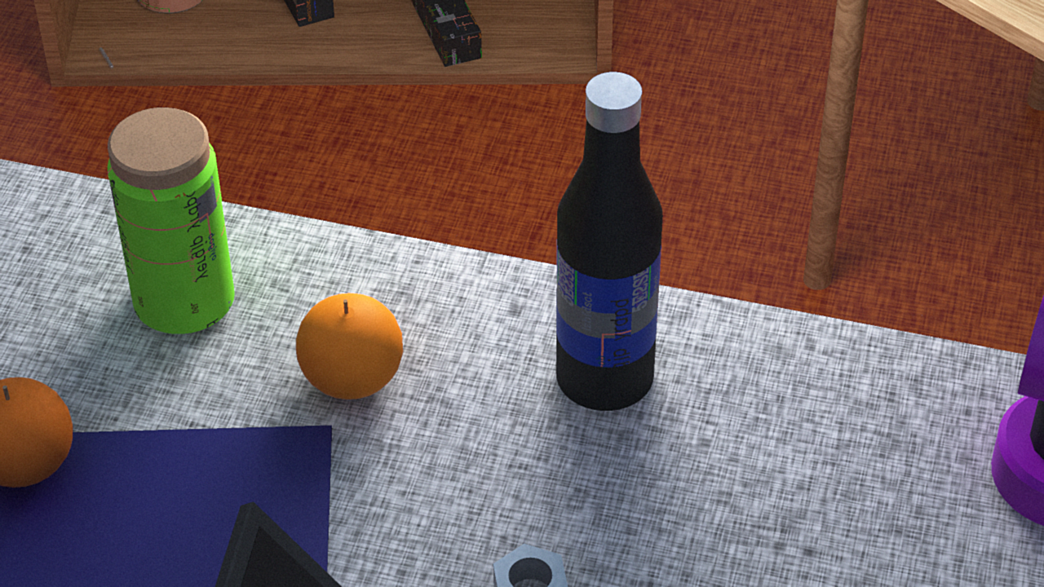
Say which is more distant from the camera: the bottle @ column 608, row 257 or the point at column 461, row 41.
the point at column 461, row 41
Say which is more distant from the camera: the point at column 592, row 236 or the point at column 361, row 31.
the point at column 361, row 31
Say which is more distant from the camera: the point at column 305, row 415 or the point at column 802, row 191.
the point at column 802, row 191
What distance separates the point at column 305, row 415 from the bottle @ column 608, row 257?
about 0.22 m
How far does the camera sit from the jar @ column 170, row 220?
about 1.35 m
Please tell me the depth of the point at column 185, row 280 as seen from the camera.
about 1.38 m
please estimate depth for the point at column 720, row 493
about 1.34 m
